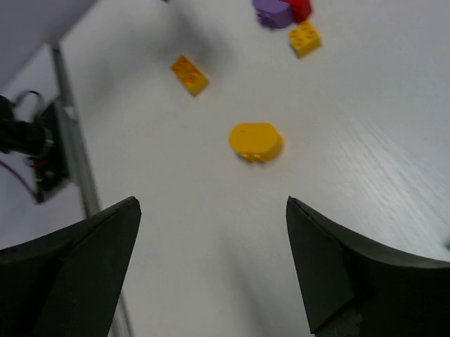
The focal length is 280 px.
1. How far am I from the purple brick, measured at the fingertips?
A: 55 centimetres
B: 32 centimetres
B
